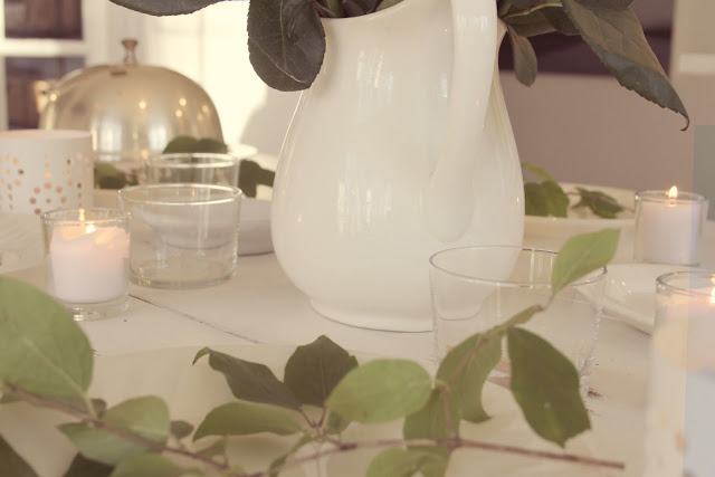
Q1. For a two-finger grasp, how wide is the clear glass votive holder at (511, 293), in cm? Tell me briefly.
A1. Around 9.3 cm across.

Q2. When you look at this picture and think about how far things are from the camera, which would you say is nearer, the wax candle at (86, 255) or the green stem at (106, 427)? Answer in a sentence.
A2. The green stem is nearer the lens.

